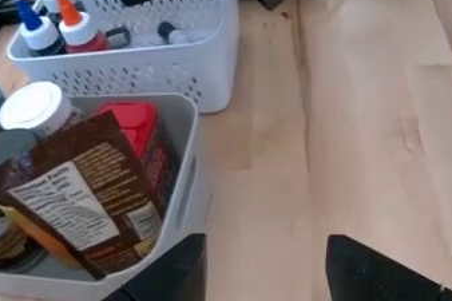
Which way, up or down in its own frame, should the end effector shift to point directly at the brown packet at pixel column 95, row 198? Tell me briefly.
Move the gripper down.
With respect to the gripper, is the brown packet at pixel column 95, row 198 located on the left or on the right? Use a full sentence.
Aligning the TCP with the brown packet at pixel column 95, row 198 requires a shift to the left.
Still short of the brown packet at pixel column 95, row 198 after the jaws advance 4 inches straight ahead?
yep
